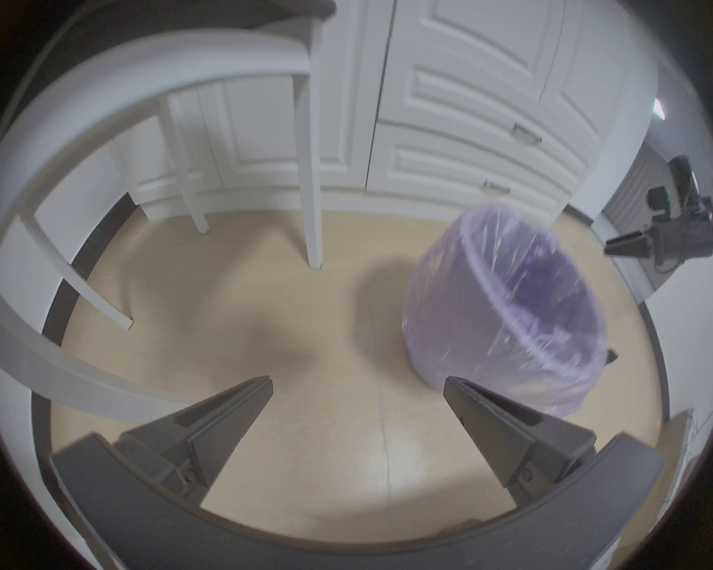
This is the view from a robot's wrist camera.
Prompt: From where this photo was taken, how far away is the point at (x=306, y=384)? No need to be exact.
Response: roughly 11 in

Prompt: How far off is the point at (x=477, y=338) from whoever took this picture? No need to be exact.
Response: roughly 6 in

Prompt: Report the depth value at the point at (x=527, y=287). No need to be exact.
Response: roughly 10 in

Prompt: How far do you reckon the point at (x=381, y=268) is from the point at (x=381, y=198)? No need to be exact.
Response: roughly 9 in

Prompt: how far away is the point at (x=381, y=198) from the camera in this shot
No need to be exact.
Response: roughly 21 in

